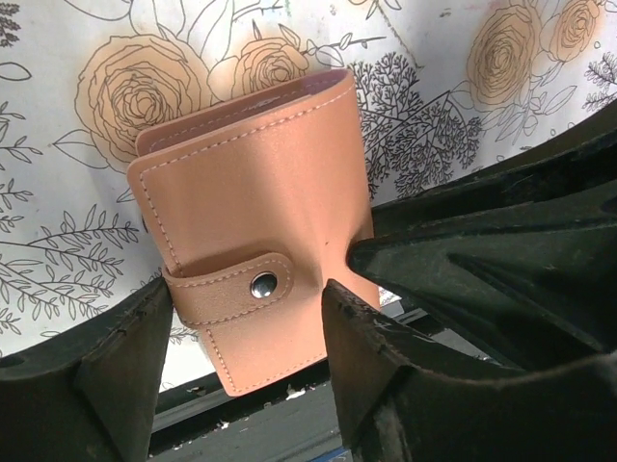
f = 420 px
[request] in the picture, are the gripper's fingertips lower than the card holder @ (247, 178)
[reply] Yes.
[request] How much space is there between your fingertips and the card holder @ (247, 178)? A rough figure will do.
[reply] Around 2in.
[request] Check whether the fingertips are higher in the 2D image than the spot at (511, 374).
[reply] Yes.
